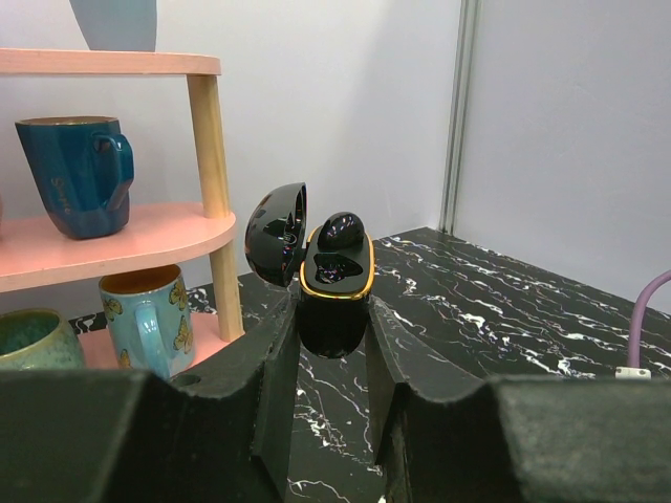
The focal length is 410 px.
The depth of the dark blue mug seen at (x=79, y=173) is 36.6 cm.
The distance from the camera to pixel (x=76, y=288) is 63.7 cm.
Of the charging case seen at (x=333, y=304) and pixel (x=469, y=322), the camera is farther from pixel (x=469, y=322).
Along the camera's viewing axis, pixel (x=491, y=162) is 91.2 cm out.
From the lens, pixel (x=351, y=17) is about 73.6 cm away.
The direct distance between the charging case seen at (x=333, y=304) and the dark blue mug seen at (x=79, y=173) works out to 35.2 cm.
